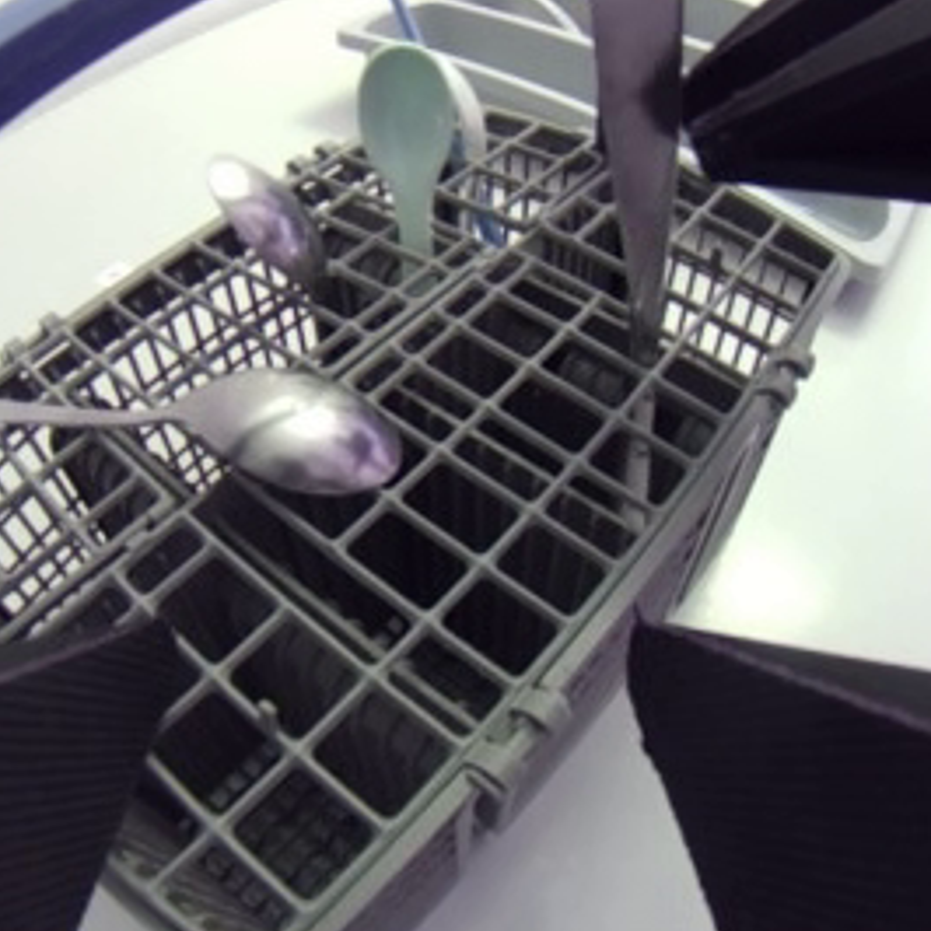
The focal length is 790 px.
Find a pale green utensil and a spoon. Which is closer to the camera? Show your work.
Pale green utensil: pixel (411, 120), depth ≈ 18.4 cm
Spoon: pixel (264, 211), depth ≈ 16.2 cm
Compare the depths: 16.2 < 18.4
Closer: spoon
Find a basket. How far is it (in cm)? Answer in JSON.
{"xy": [278, 848], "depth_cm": 20.7}
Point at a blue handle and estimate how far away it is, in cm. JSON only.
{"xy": [54, 33], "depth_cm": 7.6}
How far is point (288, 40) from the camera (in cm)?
61.1
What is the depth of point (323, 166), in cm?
22.9
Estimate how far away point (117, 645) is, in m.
0.089
